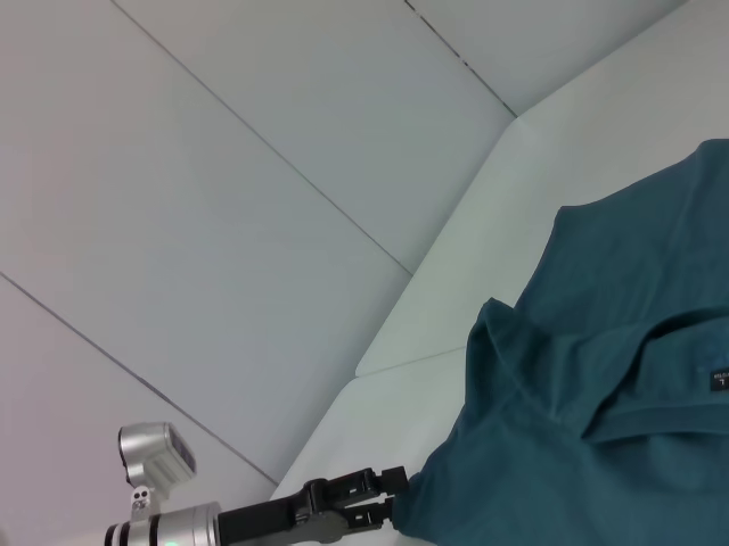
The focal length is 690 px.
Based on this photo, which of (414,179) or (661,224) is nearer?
(661,224)

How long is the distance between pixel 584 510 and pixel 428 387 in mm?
321

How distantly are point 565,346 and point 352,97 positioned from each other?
64.5 cm

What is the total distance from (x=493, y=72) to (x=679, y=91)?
1.476ft

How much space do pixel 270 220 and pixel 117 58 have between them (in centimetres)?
29.3

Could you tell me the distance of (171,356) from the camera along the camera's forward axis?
895 millimetres

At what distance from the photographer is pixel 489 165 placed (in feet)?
3.80

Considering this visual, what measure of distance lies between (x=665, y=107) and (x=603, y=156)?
8.1 centimetres

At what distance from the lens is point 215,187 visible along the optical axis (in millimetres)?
972

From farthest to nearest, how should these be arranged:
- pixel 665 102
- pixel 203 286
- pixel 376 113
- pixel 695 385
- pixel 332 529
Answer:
pixel 376 113, pixel 203 286, pixel 665 102, pixel 332 529, pixel 695 385

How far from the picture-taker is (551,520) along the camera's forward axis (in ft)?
1.44

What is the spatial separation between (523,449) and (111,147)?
0.67 meters

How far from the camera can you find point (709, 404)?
0.40m

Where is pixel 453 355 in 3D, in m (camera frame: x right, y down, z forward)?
(0.089, 0.085, 0.738)

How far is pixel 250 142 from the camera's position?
1007mm

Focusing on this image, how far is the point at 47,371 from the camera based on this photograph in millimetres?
823

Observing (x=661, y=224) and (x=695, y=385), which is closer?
(x=695, y=385)

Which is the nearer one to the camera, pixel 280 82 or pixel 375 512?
pixel 375 512

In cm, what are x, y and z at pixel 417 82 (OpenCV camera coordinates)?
(7.6, -31.8, 113.3)

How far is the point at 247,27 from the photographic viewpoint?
1.02 meters

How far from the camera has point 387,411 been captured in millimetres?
777

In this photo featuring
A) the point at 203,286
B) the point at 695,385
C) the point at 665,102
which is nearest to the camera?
the point at 695,385

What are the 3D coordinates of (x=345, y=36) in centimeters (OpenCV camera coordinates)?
(-4.0, -37.4, 108.3)
